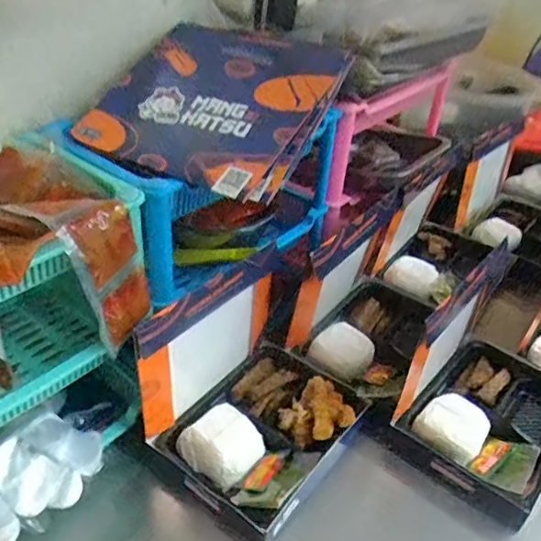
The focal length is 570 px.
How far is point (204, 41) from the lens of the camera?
659mm

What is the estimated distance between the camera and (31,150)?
22.46 inches

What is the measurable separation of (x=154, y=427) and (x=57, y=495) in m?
0.115

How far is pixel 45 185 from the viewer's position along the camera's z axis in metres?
0.530

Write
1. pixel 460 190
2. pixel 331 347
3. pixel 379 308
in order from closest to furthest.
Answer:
pixel 331 347
pixel 379 308
pixel 460 190

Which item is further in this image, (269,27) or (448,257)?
(448,257)

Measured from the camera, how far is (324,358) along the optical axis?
76.4cm

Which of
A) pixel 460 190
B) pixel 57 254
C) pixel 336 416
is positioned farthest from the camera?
pixel 460 190

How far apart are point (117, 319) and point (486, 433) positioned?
46.4 cm

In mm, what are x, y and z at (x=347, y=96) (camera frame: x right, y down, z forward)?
(92, -208, 684)

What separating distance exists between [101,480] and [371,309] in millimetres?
452

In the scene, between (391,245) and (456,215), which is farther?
(456,215)

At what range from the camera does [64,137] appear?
590 mm

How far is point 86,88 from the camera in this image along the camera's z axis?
644 mm

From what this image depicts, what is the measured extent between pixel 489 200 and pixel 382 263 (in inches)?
11.75

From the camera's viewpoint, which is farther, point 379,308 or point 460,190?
point 460,190

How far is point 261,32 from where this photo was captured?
2.245 ft

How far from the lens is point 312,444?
662 millimetres

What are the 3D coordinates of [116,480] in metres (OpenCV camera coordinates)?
(-0.184, 0.251, 0.685)

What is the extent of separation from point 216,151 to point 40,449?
35.6cm

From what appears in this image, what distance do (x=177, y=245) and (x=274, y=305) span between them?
5.71 inches

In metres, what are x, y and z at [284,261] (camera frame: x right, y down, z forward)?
(0.017, -0.011, 0.693)

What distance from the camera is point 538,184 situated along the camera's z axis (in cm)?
126.2
